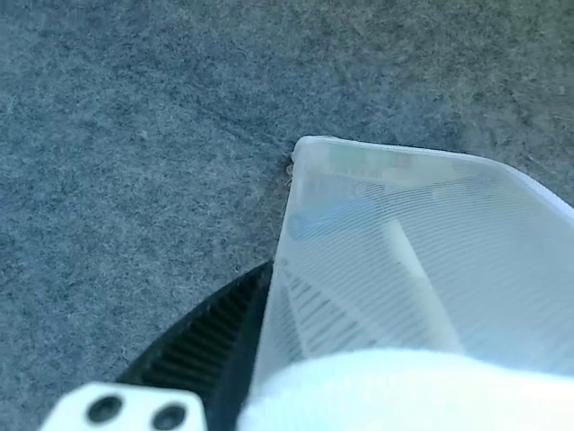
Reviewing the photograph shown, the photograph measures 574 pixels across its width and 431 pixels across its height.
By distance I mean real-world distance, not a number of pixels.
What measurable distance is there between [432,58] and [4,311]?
0.896ft

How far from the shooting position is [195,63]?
0.22 metres

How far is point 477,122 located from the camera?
232 mm

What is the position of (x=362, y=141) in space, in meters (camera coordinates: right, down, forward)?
(0.041, -0.047, 0.228)

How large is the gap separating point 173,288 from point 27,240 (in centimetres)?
8.1

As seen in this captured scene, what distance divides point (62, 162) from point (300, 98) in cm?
13.3

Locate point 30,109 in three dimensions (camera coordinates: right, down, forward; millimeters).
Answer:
(-139, -61, 218)

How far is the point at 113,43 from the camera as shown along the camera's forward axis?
221 millimetres

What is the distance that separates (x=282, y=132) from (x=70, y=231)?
0.13 m

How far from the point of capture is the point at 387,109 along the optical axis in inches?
9.02

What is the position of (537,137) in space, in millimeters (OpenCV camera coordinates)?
(143, -50, 234)

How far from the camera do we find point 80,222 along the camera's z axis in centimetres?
21.9

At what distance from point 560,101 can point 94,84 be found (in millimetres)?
263

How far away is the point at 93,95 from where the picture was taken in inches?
8.65

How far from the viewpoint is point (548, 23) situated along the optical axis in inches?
9.25

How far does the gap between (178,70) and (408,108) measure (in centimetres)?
13.0

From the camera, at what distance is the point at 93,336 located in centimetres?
21.9

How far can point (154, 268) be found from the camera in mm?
221
